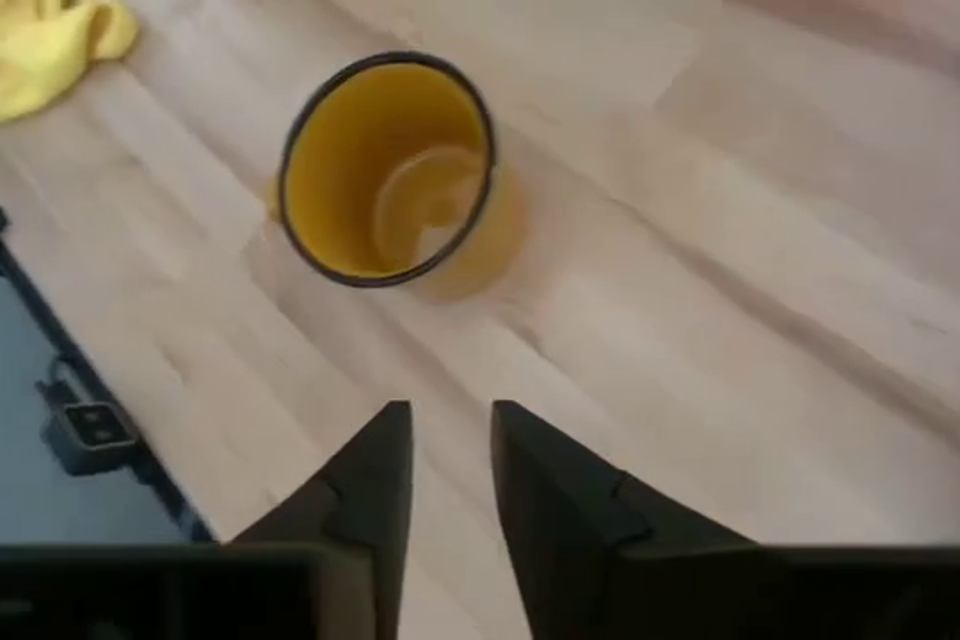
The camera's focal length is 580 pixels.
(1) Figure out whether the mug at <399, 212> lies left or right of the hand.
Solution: left
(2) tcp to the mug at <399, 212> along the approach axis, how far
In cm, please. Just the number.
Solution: 26.8
